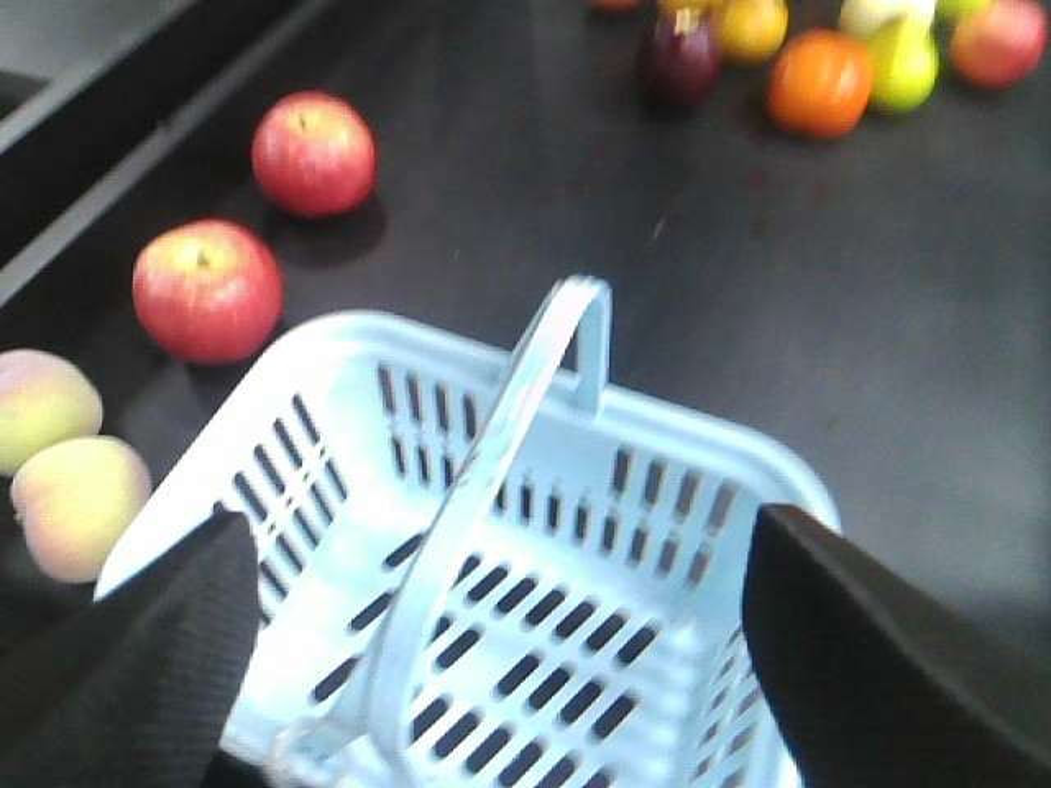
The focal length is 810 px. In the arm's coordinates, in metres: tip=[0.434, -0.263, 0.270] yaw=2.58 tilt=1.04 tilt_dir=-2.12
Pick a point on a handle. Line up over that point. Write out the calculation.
Handle: pixel (495, 462)
Going straight down, the gripper lands: below the image
Error right in the image ≈ -0.003 m
Error up in the image ≈ 0.077 m
Image right, in the arm's axes = (cos(yaw), sin(yaw)) = (cos(2.58), sin(2.58)) = (-0.846, 0.533)
Image up, in the arm's axes = (-sin(yaw), cos(yaw)) = (-0.533, -0.846)
Move = error right × image right + error up × image up = -0.003 × (-0.846, 0.533) + 0.077 × (-0.533, -0.846) = (-0.039, -0.067) m
Target = tip + move = (0.434, -0.263) + (-0.039, -0.067) = (0.395, -0.330) m
Distance to move = √((-0.039)² + (-0.067)²) = 0.078 m
Lined up to begin with (within 0.02 m)? 0.078 ≥ 0.02, so no
